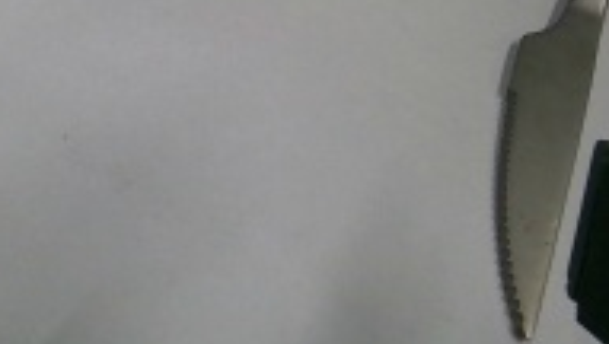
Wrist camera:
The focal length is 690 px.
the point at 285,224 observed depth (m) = 0.15
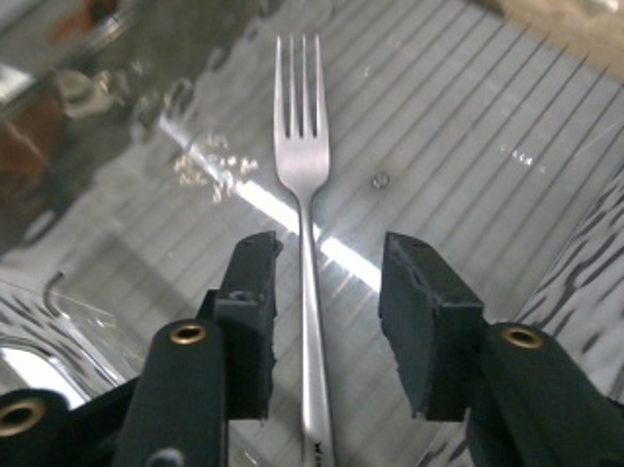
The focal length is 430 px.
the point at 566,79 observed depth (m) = 0.21
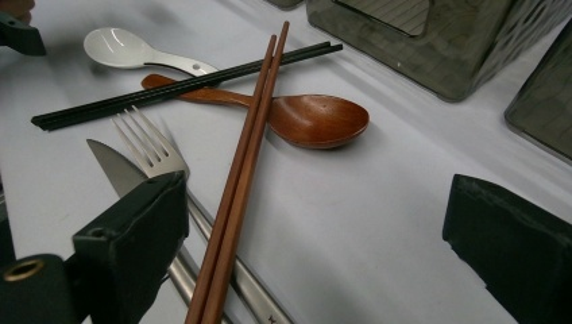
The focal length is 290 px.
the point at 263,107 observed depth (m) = 0.19
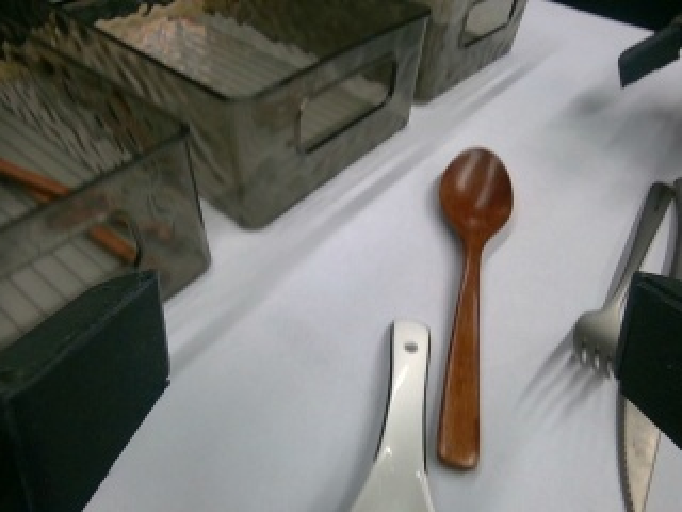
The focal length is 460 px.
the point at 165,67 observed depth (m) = 0.20
